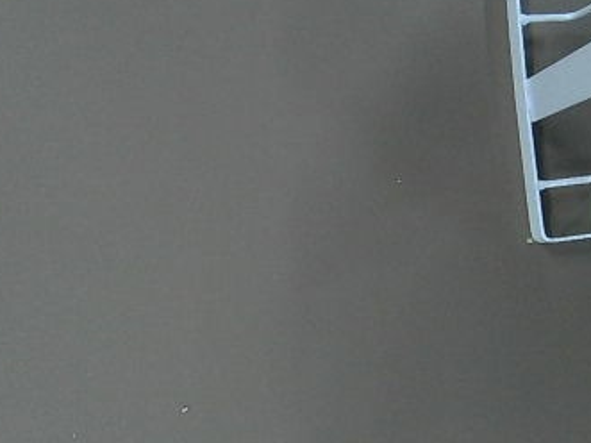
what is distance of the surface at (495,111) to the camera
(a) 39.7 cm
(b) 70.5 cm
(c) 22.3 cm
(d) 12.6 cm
a
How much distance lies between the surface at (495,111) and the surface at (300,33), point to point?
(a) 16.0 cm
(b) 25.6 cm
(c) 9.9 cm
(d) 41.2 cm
c
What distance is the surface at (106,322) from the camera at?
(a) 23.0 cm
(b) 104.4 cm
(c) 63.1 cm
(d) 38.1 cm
d
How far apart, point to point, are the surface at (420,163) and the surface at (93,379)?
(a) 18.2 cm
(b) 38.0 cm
a
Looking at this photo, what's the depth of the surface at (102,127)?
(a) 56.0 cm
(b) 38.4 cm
b
